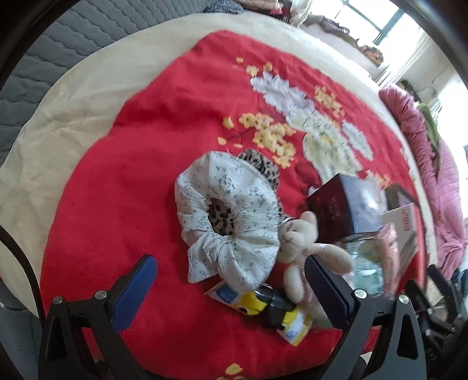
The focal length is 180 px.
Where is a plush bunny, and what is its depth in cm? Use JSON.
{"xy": [298, 234], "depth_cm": 14.6}
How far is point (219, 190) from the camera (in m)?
0.130
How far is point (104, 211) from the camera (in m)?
0.139
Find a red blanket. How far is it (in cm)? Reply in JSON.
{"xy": [116, 214], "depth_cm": 14.3}
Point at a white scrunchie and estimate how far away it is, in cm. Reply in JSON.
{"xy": [242, 257], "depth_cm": 12.2}
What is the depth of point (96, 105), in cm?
18.0
